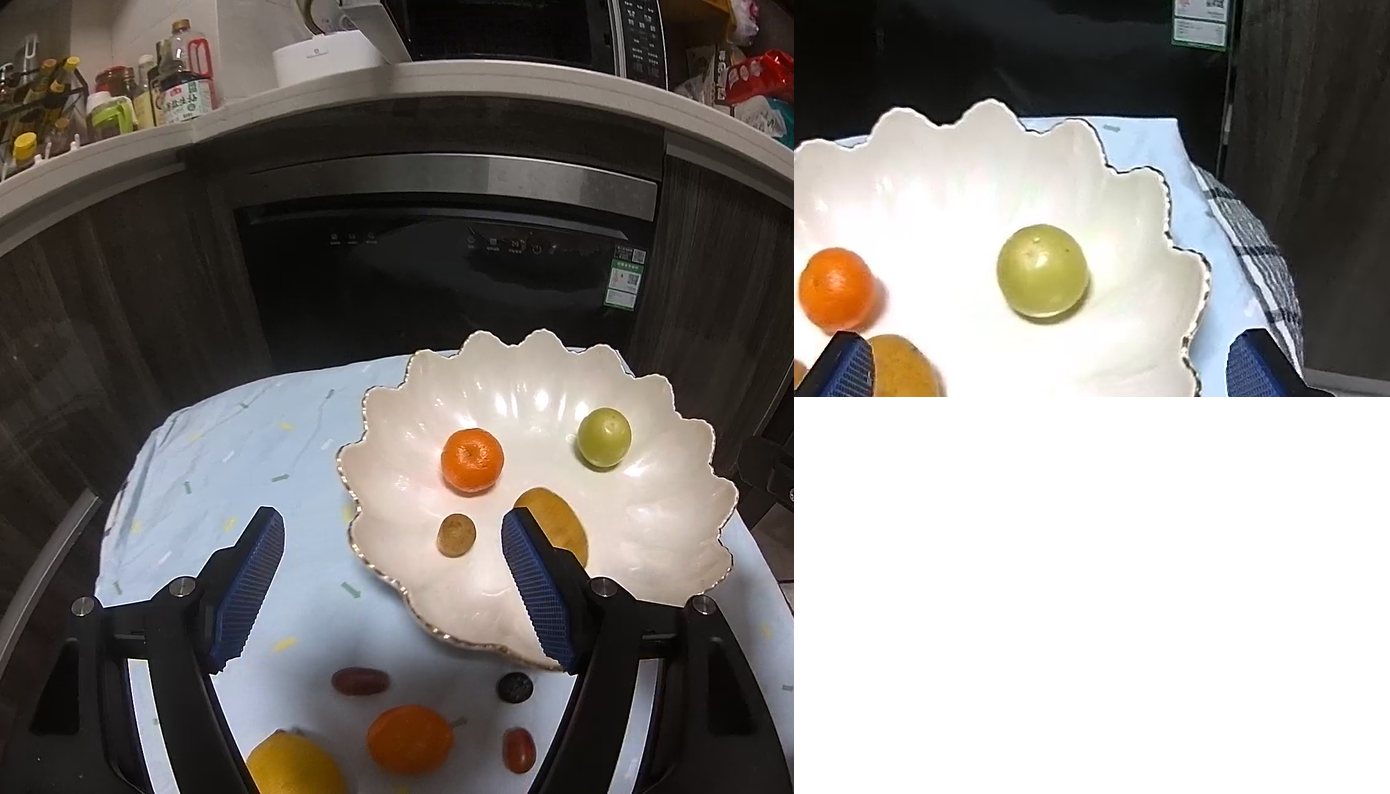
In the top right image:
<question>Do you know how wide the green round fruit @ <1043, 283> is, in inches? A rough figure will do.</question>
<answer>approximately 2 in</answer>
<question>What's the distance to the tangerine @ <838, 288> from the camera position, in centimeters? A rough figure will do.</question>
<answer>approximately 28 cm</answer>
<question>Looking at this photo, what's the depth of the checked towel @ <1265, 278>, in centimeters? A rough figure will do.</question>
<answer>approximately 30 cm</answer>
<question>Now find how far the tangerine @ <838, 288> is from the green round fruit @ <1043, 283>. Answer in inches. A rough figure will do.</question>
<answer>approximately 4 in</answer>
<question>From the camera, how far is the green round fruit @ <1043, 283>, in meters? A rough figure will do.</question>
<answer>approximately 0.27 m</answer>
